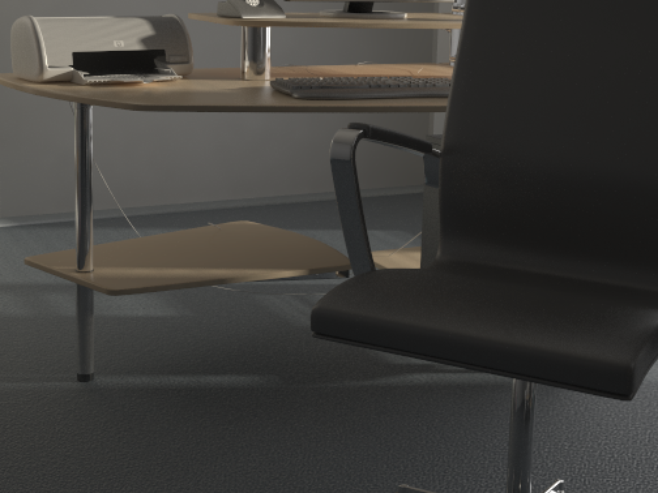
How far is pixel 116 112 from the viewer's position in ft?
14.9

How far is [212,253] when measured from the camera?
3.03 m

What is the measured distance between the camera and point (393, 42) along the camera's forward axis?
16.6 feet

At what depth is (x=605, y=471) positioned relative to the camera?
2.50 m

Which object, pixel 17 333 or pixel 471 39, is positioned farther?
pixel 17 333

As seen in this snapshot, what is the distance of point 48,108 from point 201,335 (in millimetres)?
1579

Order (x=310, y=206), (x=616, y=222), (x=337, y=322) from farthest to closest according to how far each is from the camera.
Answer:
(x=310, y=206)
(x=616, y=222)
(x=337, y=322)

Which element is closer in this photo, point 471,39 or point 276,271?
point 471,39

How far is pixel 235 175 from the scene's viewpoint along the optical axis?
4.86 m

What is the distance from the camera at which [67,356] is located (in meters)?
3.06

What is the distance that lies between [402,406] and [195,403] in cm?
49

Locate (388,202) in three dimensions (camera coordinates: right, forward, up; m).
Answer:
(0.26, 5.06, 0.19)

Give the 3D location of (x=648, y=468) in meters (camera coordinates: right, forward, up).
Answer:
(0.67, 2.52, -0.47)

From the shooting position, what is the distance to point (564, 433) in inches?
106

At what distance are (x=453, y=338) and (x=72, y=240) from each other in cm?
281

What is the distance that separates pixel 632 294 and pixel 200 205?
298 centimetres

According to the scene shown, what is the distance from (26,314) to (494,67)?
1.82 metres

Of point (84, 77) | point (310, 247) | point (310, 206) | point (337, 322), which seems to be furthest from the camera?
point (310, 206)

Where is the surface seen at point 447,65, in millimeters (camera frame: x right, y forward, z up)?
(363, 3534, 555)

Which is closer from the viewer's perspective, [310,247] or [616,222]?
[616,222]

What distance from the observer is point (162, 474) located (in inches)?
94.9

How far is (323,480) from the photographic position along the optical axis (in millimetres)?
2408

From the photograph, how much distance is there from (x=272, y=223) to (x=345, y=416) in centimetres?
195
